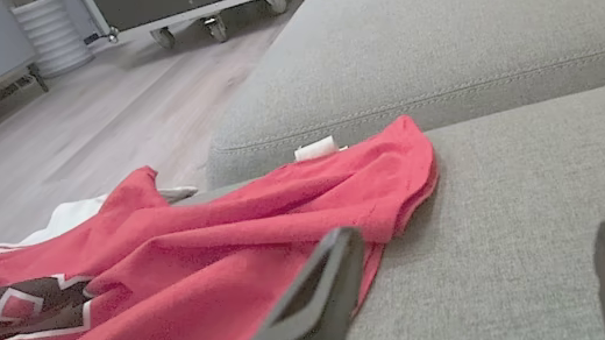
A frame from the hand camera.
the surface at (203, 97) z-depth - 207.8 centimeters
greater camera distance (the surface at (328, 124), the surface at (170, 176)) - the surface at (170, 176)
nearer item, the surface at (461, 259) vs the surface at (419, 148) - the surface at (461, 259)
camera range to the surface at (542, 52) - 49.1 centimeters
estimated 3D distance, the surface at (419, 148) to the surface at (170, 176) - 127.7 centimeters
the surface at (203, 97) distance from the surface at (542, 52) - 167.6 centimeters
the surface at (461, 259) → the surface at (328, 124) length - 34.2 centimeters
